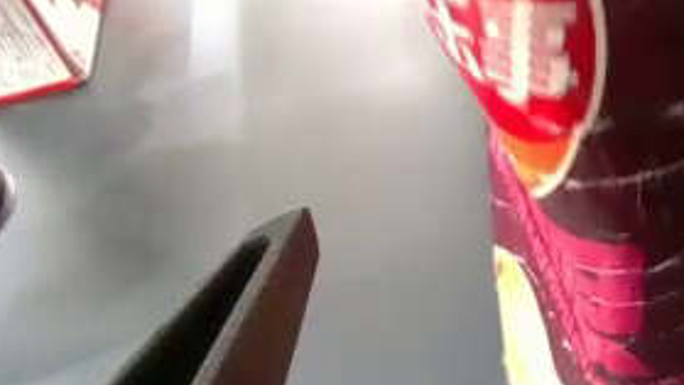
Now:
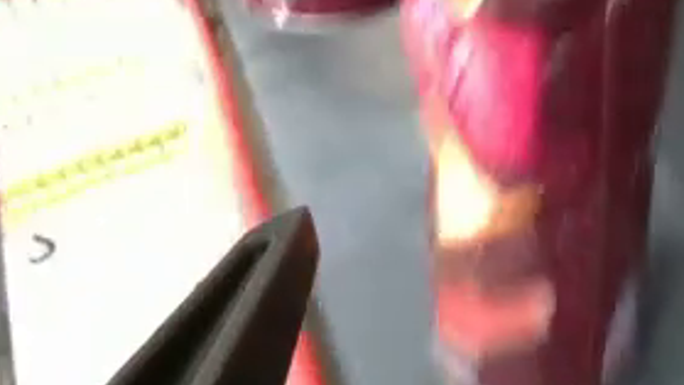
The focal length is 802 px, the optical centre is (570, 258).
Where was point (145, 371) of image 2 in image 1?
on the gripper
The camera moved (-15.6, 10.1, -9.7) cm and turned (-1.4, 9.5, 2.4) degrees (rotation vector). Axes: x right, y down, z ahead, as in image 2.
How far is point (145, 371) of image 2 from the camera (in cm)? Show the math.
In image 1: it moves with the camera, so can't triangulate
Depth by eye ≈ 8.7 cm
